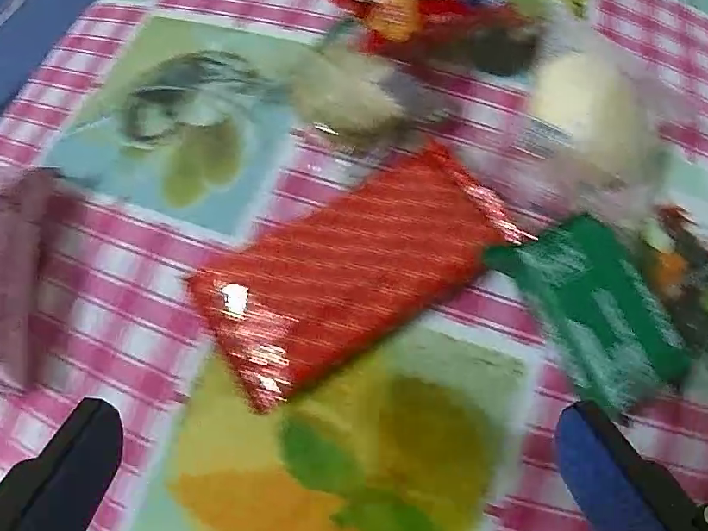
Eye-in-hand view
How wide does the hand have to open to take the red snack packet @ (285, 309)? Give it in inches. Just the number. 2.1
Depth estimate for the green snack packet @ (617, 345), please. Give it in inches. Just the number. 6.3
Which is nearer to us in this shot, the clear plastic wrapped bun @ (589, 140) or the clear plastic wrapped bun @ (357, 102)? clear plastic wrapped bun @ (589, 140)
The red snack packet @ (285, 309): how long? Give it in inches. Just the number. 4.5
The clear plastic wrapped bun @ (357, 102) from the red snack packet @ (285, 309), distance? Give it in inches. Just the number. 3.6
